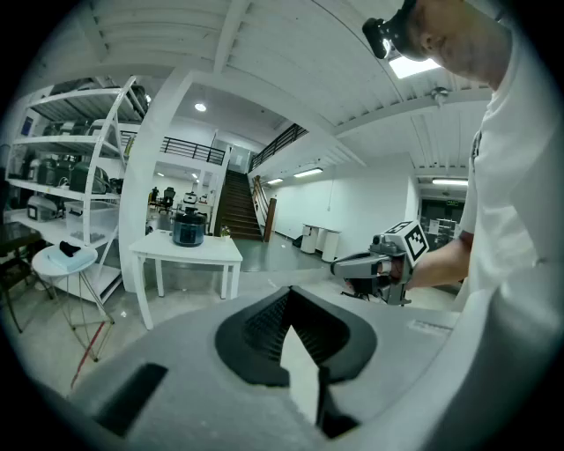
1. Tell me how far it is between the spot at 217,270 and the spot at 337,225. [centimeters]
Approximately 289.4 cm.
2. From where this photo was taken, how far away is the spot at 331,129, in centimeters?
It's roughly 196.9 cm from the lens.
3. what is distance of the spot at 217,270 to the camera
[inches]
Estimated at 60.5 in.
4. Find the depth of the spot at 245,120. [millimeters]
5921 mm, roughly.
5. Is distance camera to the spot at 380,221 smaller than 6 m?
Yes.
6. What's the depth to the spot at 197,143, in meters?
Its depth is about 5.495 m.
